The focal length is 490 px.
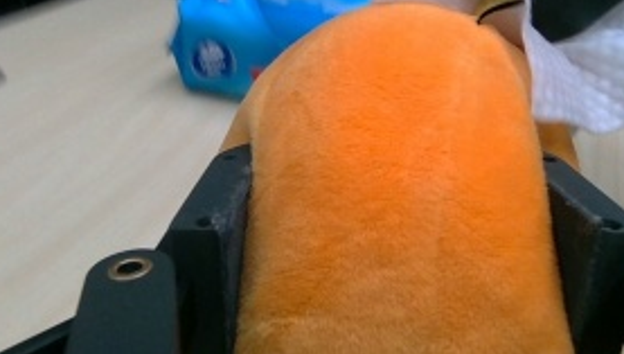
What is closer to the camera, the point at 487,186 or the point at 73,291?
the point at 487,186

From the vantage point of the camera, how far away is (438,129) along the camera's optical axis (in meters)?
0.075

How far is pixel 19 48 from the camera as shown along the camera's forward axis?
1.433 ft

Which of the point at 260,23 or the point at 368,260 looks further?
the point at 260,23

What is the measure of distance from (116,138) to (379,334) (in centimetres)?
29.6

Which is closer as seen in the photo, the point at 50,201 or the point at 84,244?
the point at 84,244

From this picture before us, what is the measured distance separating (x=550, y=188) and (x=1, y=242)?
0.260 metres

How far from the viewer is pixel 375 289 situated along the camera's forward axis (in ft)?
0.222

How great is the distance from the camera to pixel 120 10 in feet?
1.708

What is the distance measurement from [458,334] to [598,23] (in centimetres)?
9.5

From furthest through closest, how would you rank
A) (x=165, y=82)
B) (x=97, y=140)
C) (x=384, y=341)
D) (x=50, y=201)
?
(x=165, y=82) → (x=97, y=140) → (x=50, y=201) → (x=384, y=341)

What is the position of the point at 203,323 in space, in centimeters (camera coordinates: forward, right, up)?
(7.3, -1.5, -2.1)

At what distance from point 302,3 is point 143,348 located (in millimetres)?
308

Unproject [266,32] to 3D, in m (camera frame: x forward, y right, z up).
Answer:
(0.326, -0.030, 0.097)

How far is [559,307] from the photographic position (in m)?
0.072

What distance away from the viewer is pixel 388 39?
3.29 inches

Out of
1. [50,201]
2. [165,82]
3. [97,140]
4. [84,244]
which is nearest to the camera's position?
[84,244]

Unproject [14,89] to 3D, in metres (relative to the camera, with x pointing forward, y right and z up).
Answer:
(0.379, -0.225, 0.067)

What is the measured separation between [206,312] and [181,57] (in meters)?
0.313

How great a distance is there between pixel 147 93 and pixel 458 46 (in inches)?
12.99

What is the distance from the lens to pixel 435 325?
6.6 centimetres

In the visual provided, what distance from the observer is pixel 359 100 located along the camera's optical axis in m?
0.078

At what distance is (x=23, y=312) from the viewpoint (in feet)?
0.721
